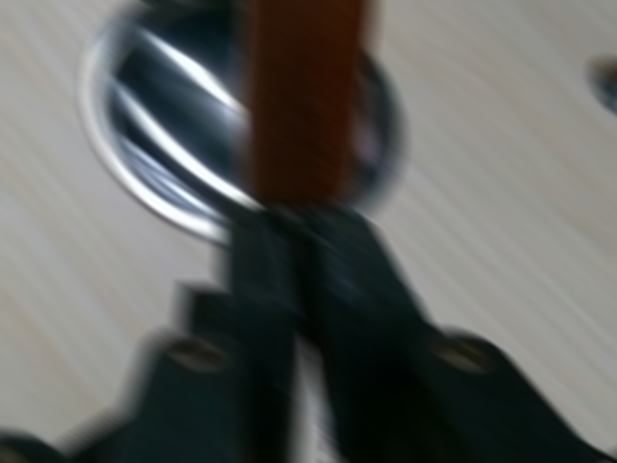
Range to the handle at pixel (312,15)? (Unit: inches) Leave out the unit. 3.3
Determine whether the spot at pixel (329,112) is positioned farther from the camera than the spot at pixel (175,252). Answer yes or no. no
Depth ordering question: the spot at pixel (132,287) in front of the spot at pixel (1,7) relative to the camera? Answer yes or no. yes
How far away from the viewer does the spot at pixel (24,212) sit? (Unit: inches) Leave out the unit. 9.3
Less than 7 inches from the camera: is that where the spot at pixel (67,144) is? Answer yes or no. no
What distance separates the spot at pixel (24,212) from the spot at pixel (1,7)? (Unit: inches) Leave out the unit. 4.3
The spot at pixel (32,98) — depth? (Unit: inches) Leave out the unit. 10.2
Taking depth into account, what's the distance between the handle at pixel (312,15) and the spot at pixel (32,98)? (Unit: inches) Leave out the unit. 8.5
